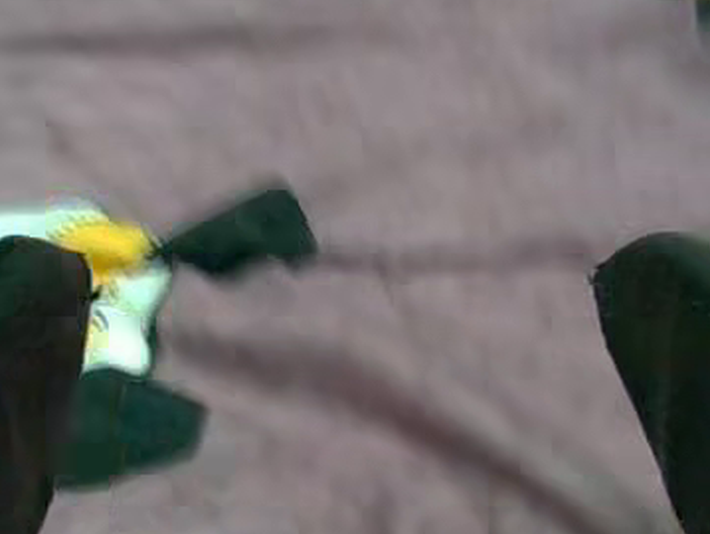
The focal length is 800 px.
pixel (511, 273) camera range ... 21.9 centimeters
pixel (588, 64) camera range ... 29.7 centimeters
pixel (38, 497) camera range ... 8.3 centimeters
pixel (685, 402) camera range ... 8.7 centimeters
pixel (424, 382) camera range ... 20.0 centimeters
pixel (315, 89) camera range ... 31.7 centimeters
